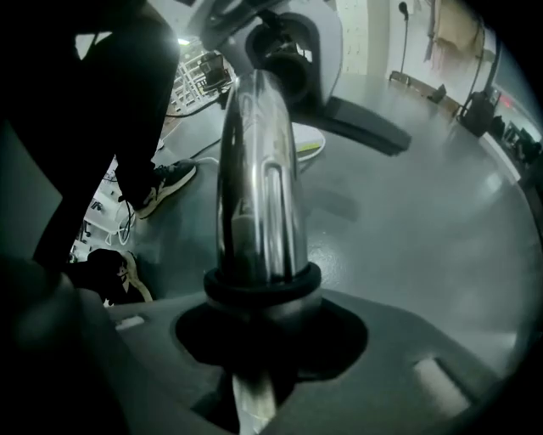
Q1. please estimate depth for the spot at pixel 372,226
A1. 21.6 centimetres, roughly.

Q2. What depth would a depth sensor at the camera report for the spot at pixel 204,213?
A2. The depth is 32.2 centimetres.

Q3. The spot at pixel 361,258 to the spot at pixel 167,147, how far?
A3. The distance is about 123.7 centimetres.

Q4. Next: the spot at pixel 191,137 or the spot at pixel 361,258, which is closer to the camera?
A4. the spot at pixel 361,258

Q5. How far is the spot at pixel 167,147 from me, looking through this camera?
A5. Approximately 72.5 centimetres.

Q6. How far away from the viewer does the spot at pixel 190,227 sit?
A6. I'd estimate 31.4 centimetres.

Q7. distance camera the spot at pixel 375,250
A7. The spot at pixel 375,250 sits about 19.9 centimetres away.

Q8. How far would I have to move to get from the spot at pixel 204,213 to the spot at pixel 191,137 in a straight line?
A8. That's roughly 66.6 centimetres.

